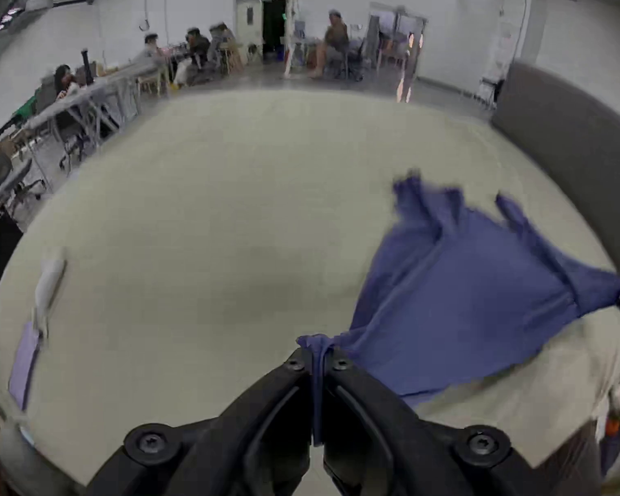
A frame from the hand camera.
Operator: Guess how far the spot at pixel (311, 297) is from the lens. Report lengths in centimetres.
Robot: ~29.4 cm
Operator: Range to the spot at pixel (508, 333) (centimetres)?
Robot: ~18.4 cm
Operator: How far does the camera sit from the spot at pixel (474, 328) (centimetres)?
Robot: ~19.1 cm
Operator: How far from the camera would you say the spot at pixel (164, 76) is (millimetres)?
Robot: ~2962 mm
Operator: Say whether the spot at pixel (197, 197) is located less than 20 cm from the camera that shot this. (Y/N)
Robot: N
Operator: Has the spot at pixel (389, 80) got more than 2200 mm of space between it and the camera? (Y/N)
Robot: Y
